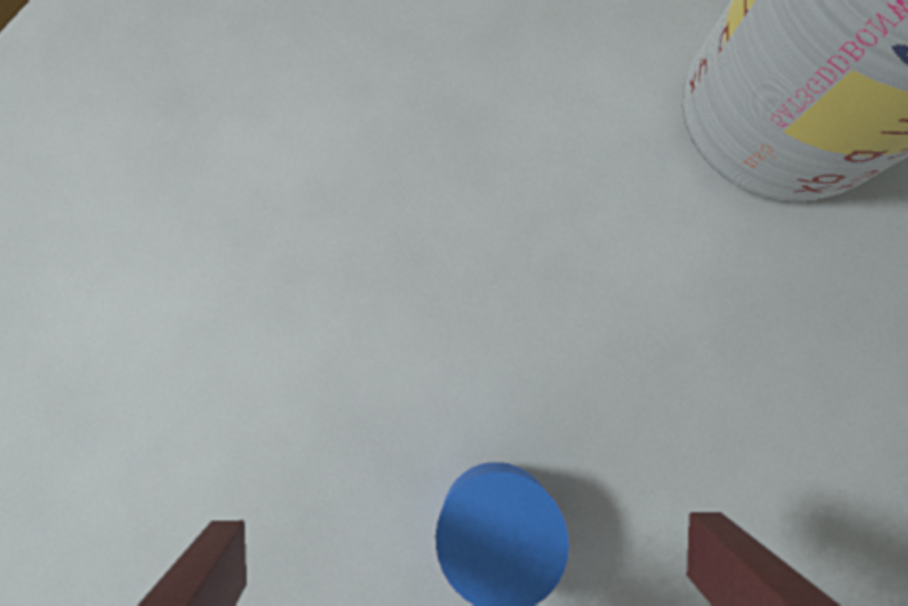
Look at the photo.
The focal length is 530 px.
The side offset from the fingertips to point (x=841, y=541) works out to 12 cm right.
You point straight at point (x=315, y=559) after moving 5 cm left and 4 cm down.
In the gripper's forward direction, the gap from the tips to the cylinder at pixel (x=501, y=537) measures 4 cm.
The left-right offset of point (x=501, y=231) with respect to the end effector is 2 cm right.
The forward offset of point (x=501, y=231) from the gripper's fingertips along the approach axis is 9 cm.
